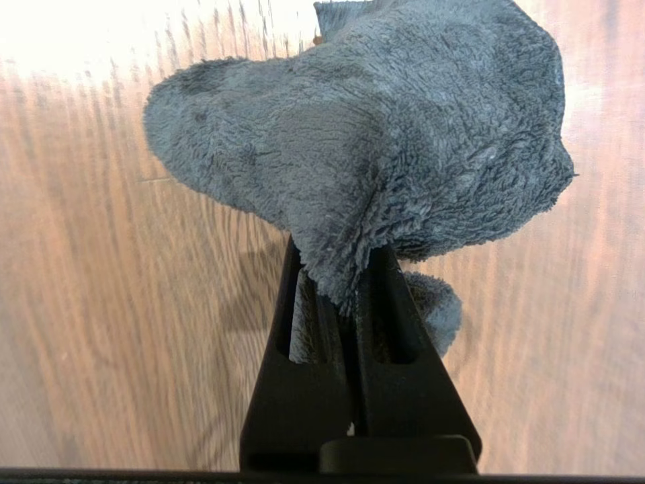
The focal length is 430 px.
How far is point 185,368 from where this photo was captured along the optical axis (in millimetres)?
313

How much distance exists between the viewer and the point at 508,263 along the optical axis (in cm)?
28.9

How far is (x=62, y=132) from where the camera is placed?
25.9 cm

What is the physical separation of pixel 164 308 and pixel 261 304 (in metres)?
0.069

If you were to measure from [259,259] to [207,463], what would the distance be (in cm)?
18.6

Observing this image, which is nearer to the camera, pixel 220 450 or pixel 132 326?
pixel 132 326

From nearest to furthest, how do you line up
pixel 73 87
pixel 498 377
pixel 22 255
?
pixel 73 87 → pixel 22 255 → pixel 498 377

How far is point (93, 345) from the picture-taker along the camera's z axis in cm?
30.7

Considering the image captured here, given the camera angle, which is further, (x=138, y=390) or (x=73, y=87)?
(x=138, y=390)

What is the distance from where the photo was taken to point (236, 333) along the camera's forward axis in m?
0.304

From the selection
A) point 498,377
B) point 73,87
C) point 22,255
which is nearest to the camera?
point 73,87

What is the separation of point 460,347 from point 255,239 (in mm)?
163

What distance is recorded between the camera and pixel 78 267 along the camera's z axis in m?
0.287

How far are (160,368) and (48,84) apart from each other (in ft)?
0.675

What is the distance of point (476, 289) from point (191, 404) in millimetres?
226

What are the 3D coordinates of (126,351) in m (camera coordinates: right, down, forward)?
(-0.146, 0.081, 0.309)

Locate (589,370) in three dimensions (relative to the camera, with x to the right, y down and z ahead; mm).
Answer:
(190, 92, 316)

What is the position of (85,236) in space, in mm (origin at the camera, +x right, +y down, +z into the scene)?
(-161, -4, 280)

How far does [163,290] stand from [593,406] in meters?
0.325

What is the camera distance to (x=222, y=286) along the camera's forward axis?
0.292 meters

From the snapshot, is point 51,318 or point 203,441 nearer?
point 51,318

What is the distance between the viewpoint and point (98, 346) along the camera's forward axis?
1.008ft

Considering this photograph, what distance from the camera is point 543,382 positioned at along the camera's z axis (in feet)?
1.045
